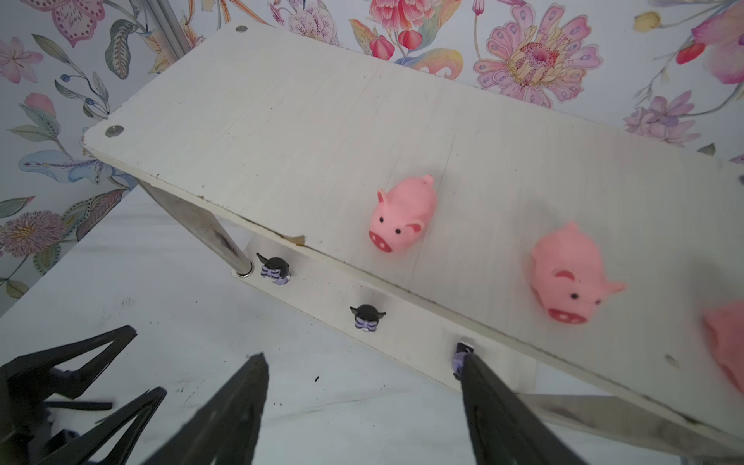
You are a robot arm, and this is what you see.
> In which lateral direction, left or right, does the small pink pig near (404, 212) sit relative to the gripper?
right
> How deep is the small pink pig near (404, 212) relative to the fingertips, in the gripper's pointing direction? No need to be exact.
approximately 7 cm
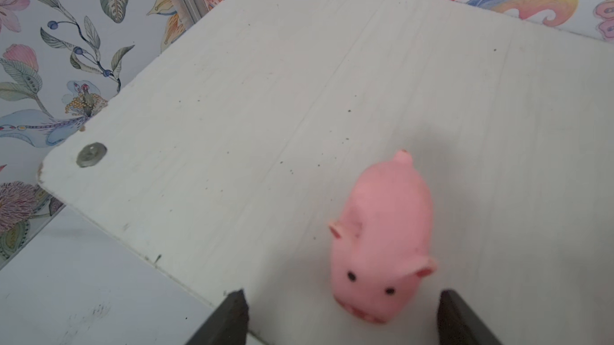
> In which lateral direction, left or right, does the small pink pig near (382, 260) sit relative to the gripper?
right
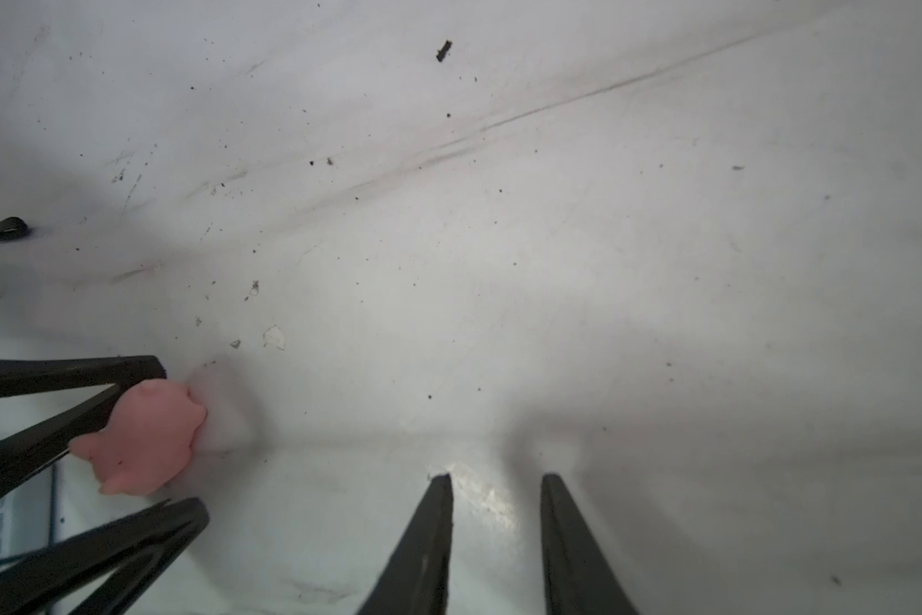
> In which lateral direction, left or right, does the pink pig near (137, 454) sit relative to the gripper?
left
